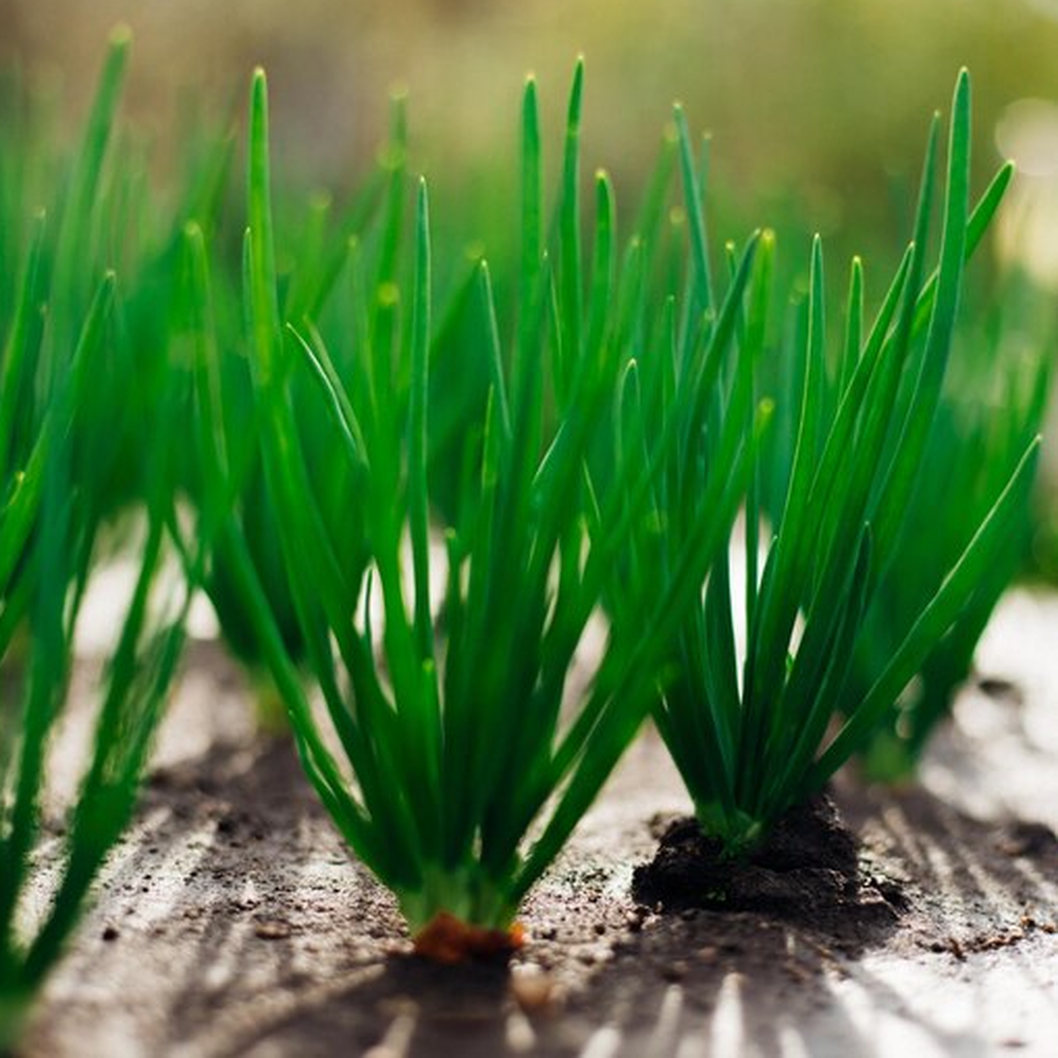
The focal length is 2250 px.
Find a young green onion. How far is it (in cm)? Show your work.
Pixel: (514, 564)
Endpoints: (464, 950), (533, 84)
Size in pixels = sqrt((533 - 464)^2 + (950 - 84)^2) = 869 px
Actual size ≈ 23.0 cm
Distance = focal length * actual size / size in pixels = 2250 * 23.0 / 869 = 59.6 cm
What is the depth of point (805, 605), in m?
0.658
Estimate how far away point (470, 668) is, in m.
0.590
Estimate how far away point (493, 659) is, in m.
0.584
